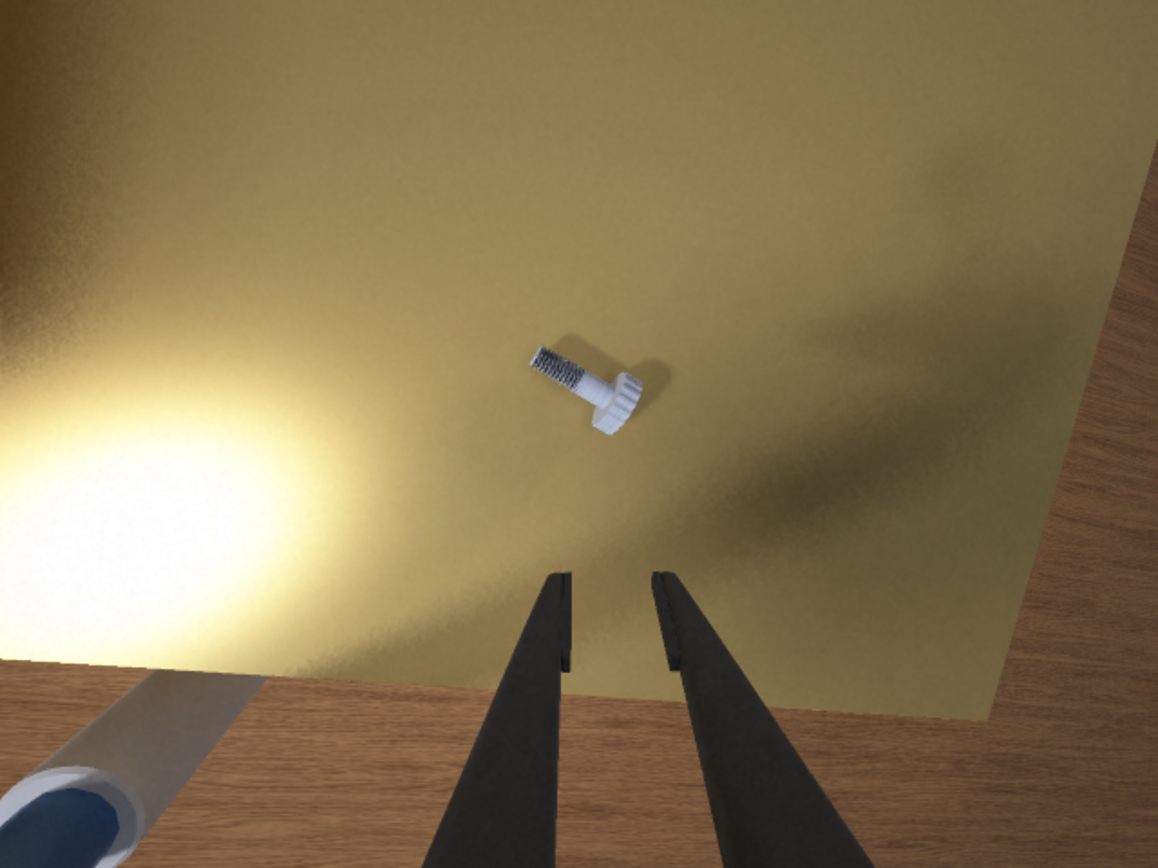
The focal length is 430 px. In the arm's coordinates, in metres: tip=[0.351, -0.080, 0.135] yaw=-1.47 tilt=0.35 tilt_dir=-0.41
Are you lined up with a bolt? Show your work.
Bolt: pixel (594, 389)
Spot straight below the gripper: (537, 453)
Offset right in the picture ≈ 0.039 m
Offset up in the picture ≈ 0.051 m
Picture right, in the arm's axes = (cos(yaw), sin(yaw)) = (cos(-1.47), sin(-1.47)) = (0.101, -0.995)
Picture up, in the arm's axes = (-sin(yaw), cos(yaw)) = (0.995, 0.101)
Move = offset right × picture right + offset up × picture up = 0.039 × (0.101, -0.995) + 0.051 × (0.995, 0.101) = (0.055, -0.034) m
New position = tip + move = (0.351, -0.080) + (0.055, -0.034) = (0.406, -0.114) m
Length of the move = √(0.055² + (-0.034)²) = 0.065 m
Lined up (within 0.02 m)? 0.065 ≥ 0.02, so no
